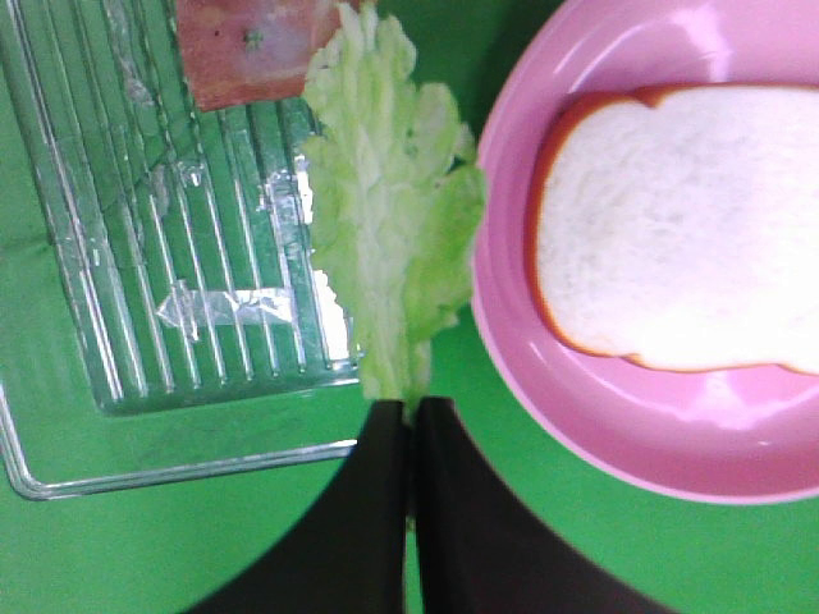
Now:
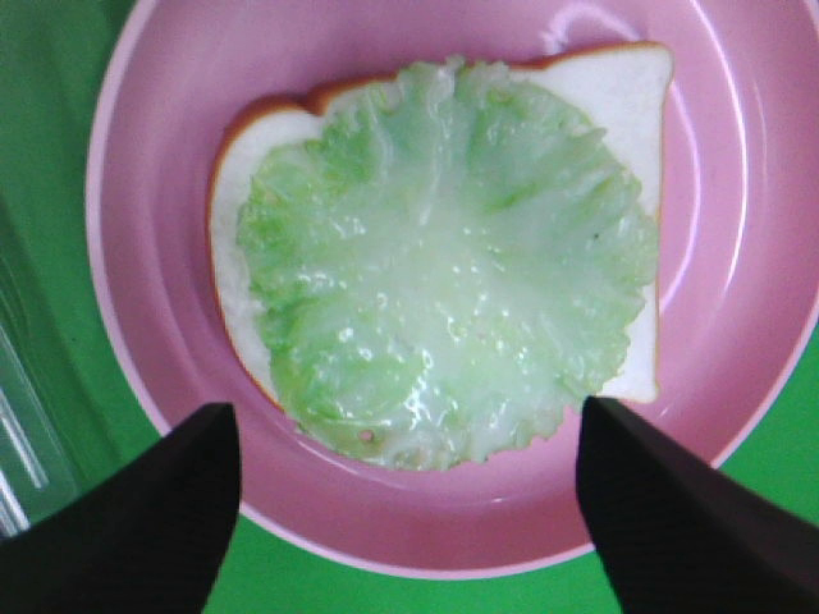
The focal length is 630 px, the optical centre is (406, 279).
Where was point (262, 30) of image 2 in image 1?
[615, 39]
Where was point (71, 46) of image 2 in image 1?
[465, 37]
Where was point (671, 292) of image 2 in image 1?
out of view
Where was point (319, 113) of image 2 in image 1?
[652, 107]
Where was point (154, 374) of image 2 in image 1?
[484, 286]
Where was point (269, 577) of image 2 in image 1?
[502, 478]
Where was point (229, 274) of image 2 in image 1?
[552, 221]
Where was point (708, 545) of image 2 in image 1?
on the gripper
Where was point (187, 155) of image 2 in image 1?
[535, 127]
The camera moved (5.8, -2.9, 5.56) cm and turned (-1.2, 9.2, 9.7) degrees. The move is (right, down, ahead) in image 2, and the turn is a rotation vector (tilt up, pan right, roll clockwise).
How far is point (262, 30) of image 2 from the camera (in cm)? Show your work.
Same point in image 1: (615, 39)
Lens distortion: small
Without the rotation = (615, 39) rotated by (1.2, -9.2, -9.7) degrees = (467, 10)
Shift in x = 467 - 262 = 205 px
Pixels from centre = 467 - 406 = 61 px
Depth = (focal length * move right - pixels from centre * move ahead) / shift = (630 * 5.8 - 61 * 5.56) / 205 = (3654 - 339.16) / 205 = 3314.84 / 205 = 16.2 cm
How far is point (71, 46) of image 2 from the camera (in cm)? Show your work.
Same point in image 1: (465, 37)
Lens distortion: small
Without the rotation = (465, 37) rotated by (1.2, -9.2, -9.7) degrees = (321, 23)
Shift in x = 321 - 71 = 250 px
Pixels from centre = 321 - 406 = -85 px
Depth = (focal length * move right - pixels from centre * move ahead) / shift = (630 * 5.8 - (-85) * 5.56) / 250 = (3654 - (-472.6)) / 250 = 4126.6 / 250 = 16.5 cm
